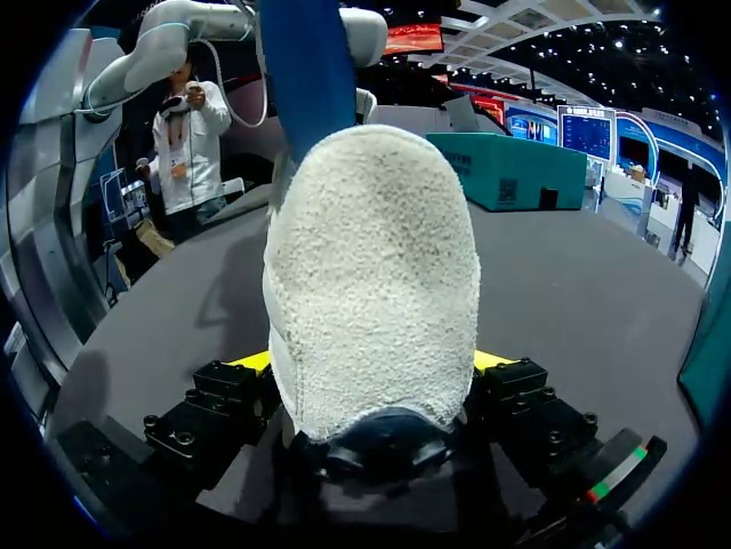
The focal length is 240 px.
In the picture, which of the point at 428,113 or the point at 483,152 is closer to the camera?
the point at 483,152

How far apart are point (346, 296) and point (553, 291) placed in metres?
0.223

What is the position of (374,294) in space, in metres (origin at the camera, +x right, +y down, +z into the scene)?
(0.002, 0.008, 0.060)

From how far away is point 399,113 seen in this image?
2.195 meters

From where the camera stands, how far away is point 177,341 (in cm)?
16.0

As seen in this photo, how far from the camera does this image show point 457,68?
4419 mm

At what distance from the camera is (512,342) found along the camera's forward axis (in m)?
0.144

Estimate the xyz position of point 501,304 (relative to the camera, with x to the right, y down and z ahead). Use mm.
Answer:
(113, 34, 180)

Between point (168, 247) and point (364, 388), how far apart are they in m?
1.979

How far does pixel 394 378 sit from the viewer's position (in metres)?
0.060

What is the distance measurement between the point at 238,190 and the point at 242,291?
2.165 metres

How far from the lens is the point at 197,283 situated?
0.814 ft

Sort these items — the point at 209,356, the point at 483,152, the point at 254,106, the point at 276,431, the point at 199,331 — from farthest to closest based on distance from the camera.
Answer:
the point at 254,106 > the point at 483,152 > the point at 199,331 > the point at 209,356 > the point at 276,431

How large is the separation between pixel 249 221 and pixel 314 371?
47.1cm

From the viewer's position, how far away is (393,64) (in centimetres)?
195.8

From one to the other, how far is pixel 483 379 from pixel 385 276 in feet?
0.183

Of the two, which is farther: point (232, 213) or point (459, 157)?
point (232, 213)

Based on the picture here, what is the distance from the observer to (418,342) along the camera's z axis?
0.061 meters

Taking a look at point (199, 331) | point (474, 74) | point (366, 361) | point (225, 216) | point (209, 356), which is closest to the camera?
point (366, 361)

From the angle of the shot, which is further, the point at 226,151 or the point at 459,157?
the point at 226,151

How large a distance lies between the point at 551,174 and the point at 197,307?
60.7 centimetres

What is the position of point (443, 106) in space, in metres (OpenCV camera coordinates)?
(0.840, -1.740, 2.180)

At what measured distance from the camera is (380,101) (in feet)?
7.084
